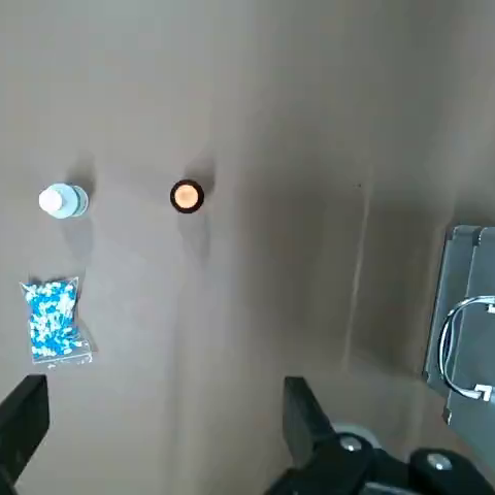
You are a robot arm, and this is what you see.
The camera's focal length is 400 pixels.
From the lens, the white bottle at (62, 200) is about fifty-one centimetres away.
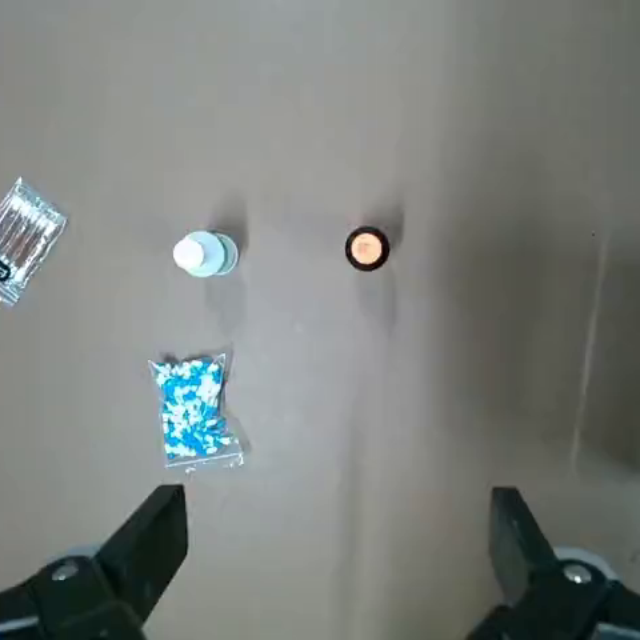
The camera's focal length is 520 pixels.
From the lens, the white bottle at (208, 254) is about fifty-one centimetres away.
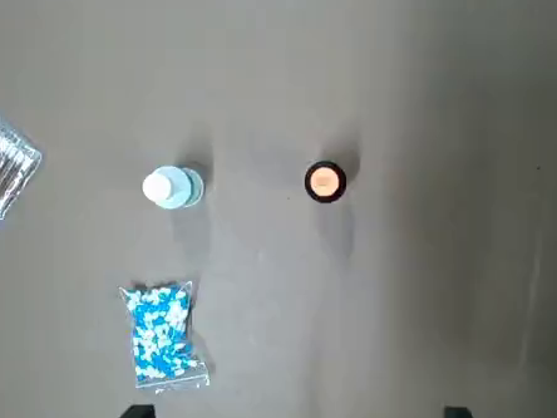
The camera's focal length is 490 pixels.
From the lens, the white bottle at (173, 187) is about fifty-one centimetres away.
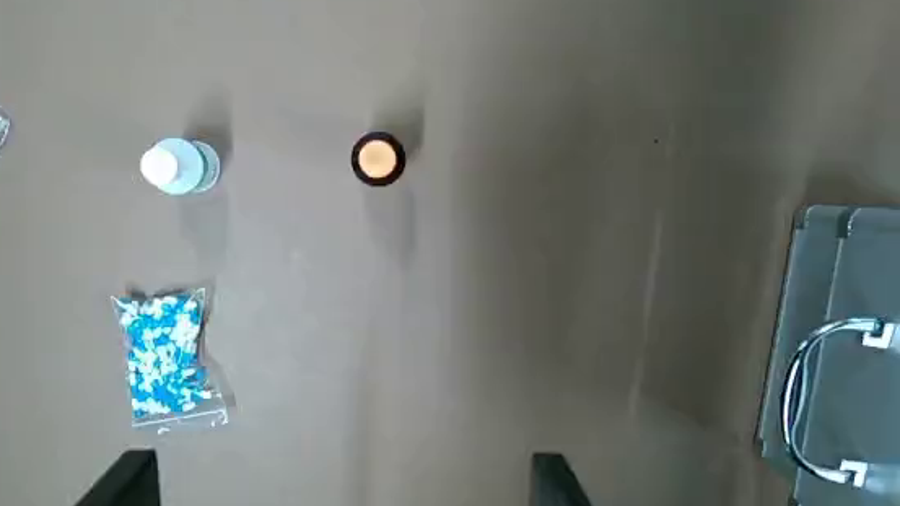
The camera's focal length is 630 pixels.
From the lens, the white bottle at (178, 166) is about fifty centimetres away.
